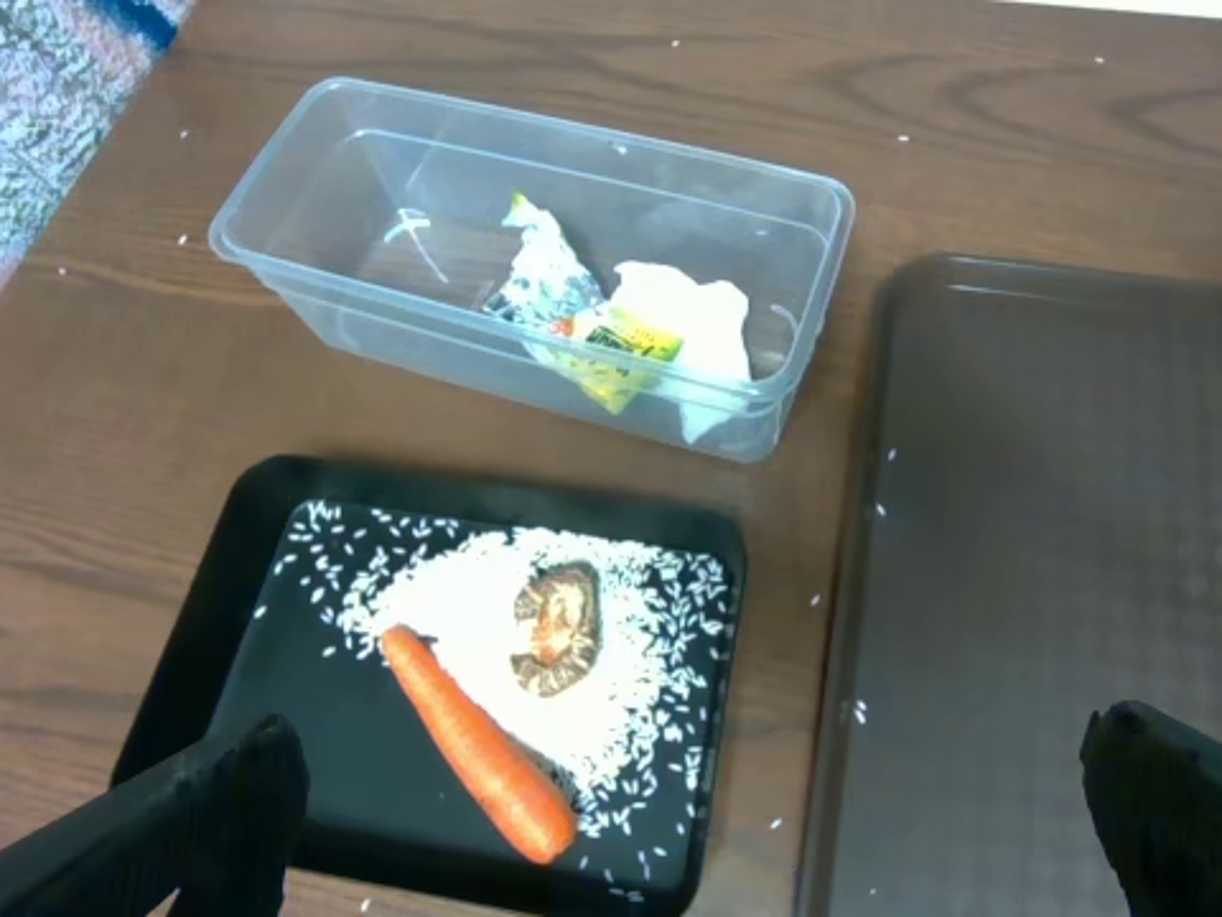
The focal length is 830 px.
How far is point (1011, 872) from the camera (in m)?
0.361
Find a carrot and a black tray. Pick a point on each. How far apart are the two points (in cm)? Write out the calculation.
Carrot: at (512, 788), depth ≈ 36.5 cm
Black tray: at (398, 829), depth ≈ 38.3 cm
Offset across the image ≈ 6.3 cm
Depth offset = 38.3 − 36.5 = 1.8 cm
Total distance = √(offset across the image² + depth offset²) = √(6.3² + 1.8²) = 6.6 cm
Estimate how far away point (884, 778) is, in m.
0.381
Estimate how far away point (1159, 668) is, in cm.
39.3
